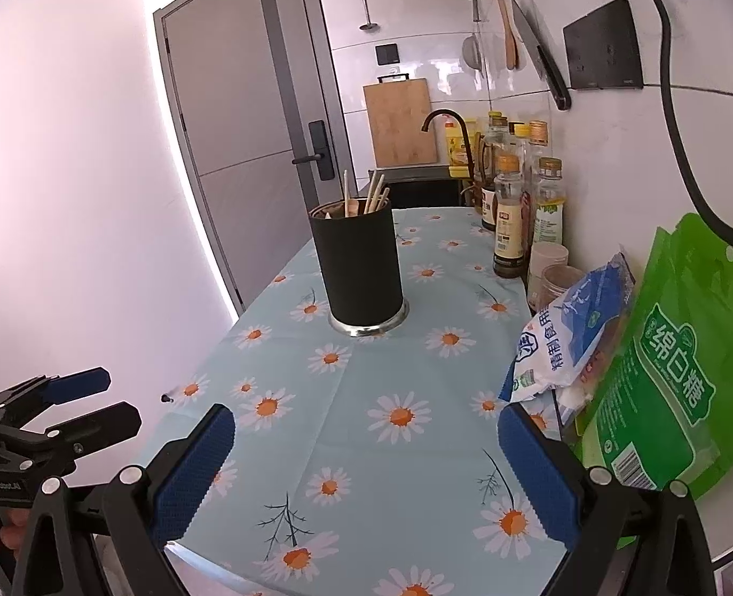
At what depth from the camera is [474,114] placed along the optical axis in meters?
1.111

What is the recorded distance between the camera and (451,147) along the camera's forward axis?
1.160 meters

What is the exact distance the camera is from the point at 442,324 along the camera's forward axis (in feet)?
1.444

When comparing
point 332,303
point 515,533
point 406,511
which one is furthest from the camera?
point 332,303

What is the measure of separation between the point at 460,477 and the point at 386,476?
0.219 ft

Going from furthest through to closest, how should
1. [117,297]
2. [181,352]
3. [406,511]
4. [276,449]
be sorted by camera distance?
[181,352] → [117,297] → [276,449] → [406,511]

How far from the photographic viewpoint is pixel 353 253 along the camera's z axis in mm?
395

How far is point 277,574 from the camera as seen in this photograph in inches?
7.39

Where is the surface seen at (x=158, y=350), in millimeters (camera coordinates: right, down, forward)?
(-1084, 256, 1445)

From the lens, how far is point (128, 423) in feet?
0.401

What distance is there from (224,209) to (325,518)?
1717 millimetres

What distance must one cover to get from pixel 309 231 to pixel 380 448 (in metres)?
1.431

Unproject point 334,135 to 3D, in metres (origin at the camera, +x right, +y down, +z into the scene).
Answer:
(-0.137, -0.708, 1.304)

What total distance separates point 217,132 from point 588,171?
1.634 metres

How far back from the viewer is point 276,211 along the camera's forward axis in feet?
5.192

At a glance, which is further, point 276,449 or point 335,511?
point 276,449

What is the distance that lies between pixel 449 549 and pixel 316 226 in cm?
37.0

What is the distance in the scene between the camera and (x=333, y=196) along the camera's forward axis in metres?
1.475

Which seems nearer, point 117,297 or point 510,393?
point 510,393

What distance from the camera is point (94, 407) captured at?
103.3 cm

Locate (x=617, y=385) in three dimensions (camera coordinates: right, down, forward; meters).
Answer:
(0.189, 0.063, 0.186)

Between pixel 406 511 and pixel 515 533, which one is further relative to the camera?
pixel 406 511

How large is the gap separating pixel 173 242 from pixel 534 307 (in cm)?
172.8
